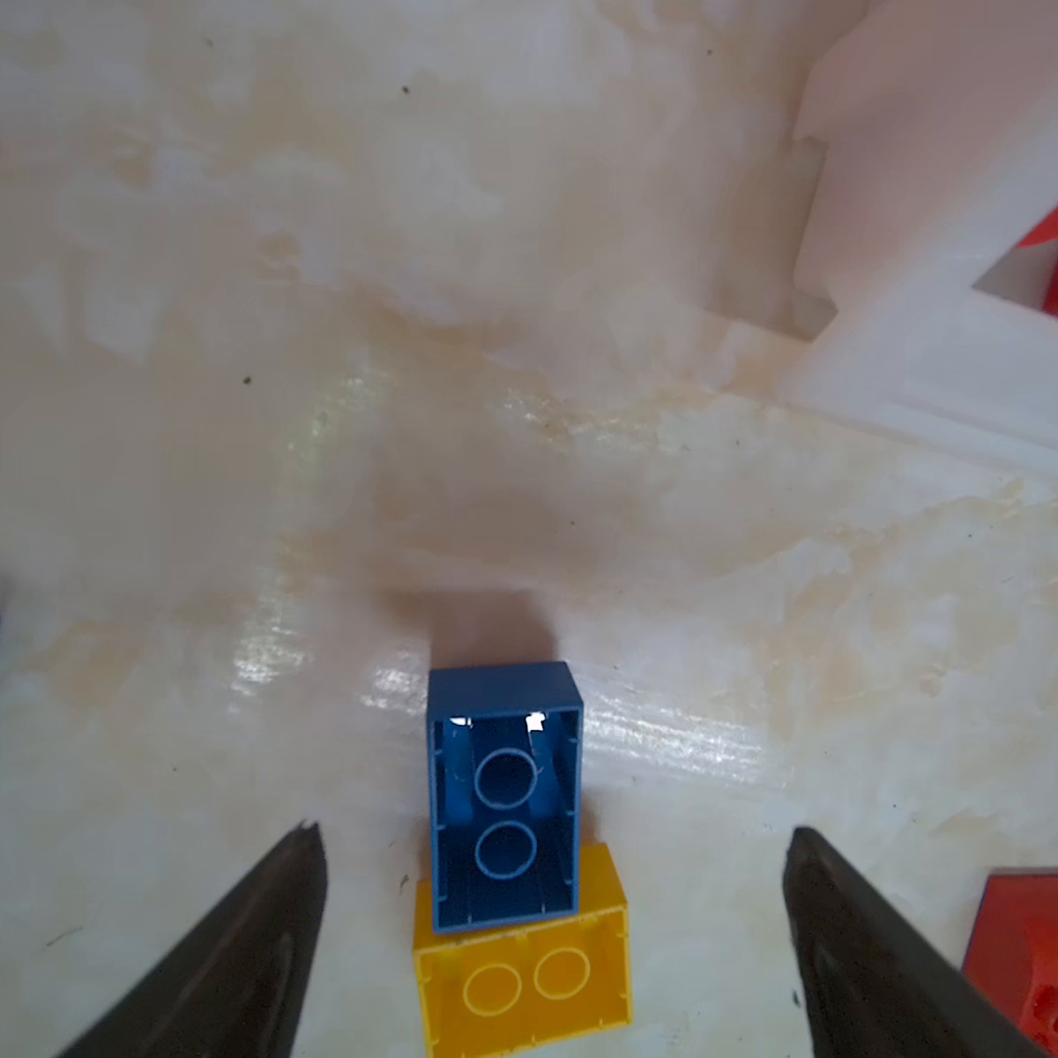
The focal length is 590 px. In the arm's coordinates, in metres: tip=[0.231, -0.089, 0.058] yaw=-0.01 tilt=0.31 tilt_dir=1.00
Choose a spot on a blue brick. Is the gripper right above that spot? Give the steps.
Blue brick: pixel (504, 714)
Spot straight below the gripper: (525, 746)
Offset right in the picture ≈ -0.005 m
Offset up in the picture ≈ 0.009 m
Picture right, in the arm's axes = (cos(yaw), sin(yaw)) = (cos(-0.01), sin(-0.01)) = (1.000, -0.010)
Picture up, in the arm's axes = (-sin(yaw), cos(yaw)) = (0.010, 1.000)
Move = offset right × picture right + offset up × picture up = -0.005 × (1.000, -0.010) + 0.009 × (0.010, 1.000) = (-0.005, 0.009) m
New position = tip + move = (0.231, -0.089) + (-0.005, 0.009) = (0.226, -0.080) m
Length of the move = √((-0.005)² + 0.009²) = 0.010 m
Lined up (within 0.02 m)? 0.010 < 0.02, so yes
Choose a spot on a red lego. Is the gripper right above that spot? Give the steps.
Red lego: pixel (1045, 949)
Spot straight below the gripper: (525, 746)
Offset right in the picture ≈ 0.151 m
Offset up in the picture ≈ -0.079 m
Picture right, in the arm's axes = (cos(yaw), sin(yaw)) = (cos(-0.01), sin(-0.01)) = (1.000, -0.010)
Picture up, in the arm's axes = (-sin(yaw), cos(yaw)) = (0.010, 1.000)
Move = offset right × picture right + offset up × picture up = 0.151 × (1.000, -0.010) + (-0.079) × (0.010, 1.000) = (0.150, -0.081) m
New position = tip + move = (0.231, -0.089) + (0.150, -0.081) = (0.381, -0.170) m
Length of the move = √(0.150² + (-0.081)²) = 0.170 m
Lined up (within 0.02 m)? 0.170 ≥ 0.02, so no
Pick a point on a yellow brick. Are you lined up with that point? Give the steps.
Yellow brick: pixel (516, 986)
Spot straight below the gripper: (525, 746)
Offset right in the picture ≈ -0.003 m
Offset up in the picture ≈ -0.055 m
Picture right, in the arm's axes = (cos(yaw), sin(yaw)) = (cos(-0.01), sin(-0.01)) = (1.000, -0.010)
Picture up, in the arm's axes = (-sin(yaw), cos(yaw)) = (0.010, 1.000)
Move = offset right × picture right + offset up × picture up = -0.003 × (1.000, -0.010) + (-0.055) × (0.010, 1.000) = (-0.004, -0.055) m
New position = tip + move = (0.231, -0.089) + (-0.004, -0.055) = (0.227, -0.144) m
Length of the move = √((-0.004)² + (-0.055)²) = 0.055 m
Lined up (within 0.02 m)? 0.055 ≥ 0.02, so no
